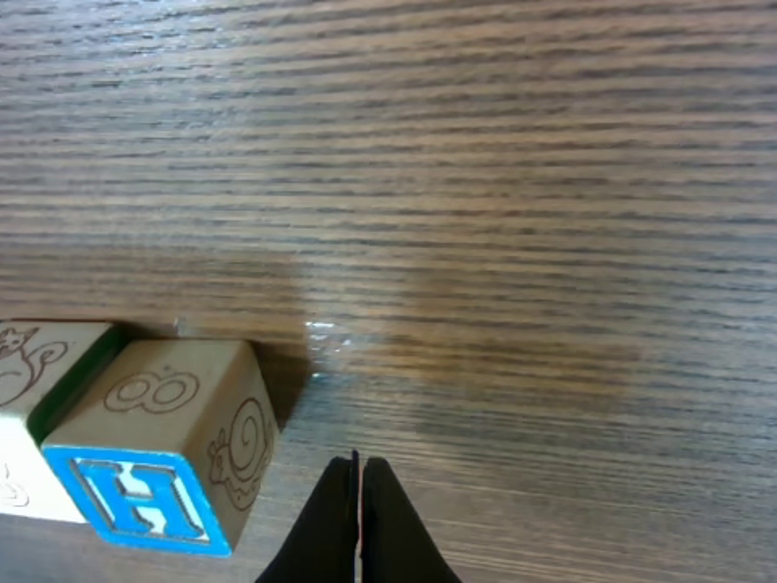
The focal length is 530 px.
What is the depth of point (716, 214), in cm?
7.8
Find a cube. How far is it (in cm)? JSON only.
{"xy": [161, 444], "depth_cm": 8.6}
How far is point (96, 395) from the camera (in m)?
0.099
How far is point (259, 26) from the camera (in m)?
0.076
